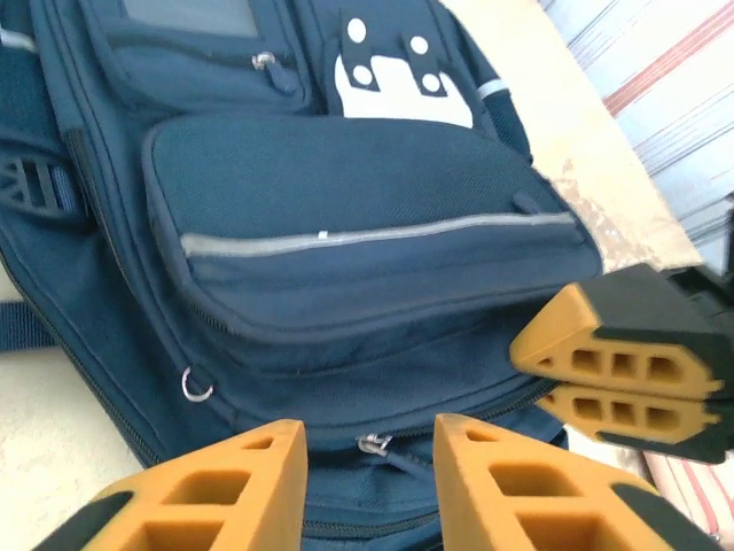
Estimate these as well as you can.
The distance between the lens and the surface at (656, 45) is 59 cm.
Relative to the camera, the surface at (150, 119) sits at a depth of 22 cm.
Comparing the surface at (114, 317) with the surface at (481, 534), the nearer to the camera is the surface at (481, 534).
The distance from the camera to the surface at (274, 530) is 7 cm.
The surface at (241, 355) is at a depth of 16 cm.
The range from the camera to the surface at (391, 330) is 17 cm.
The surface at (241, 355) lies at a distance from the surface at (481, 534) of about 11 cm.
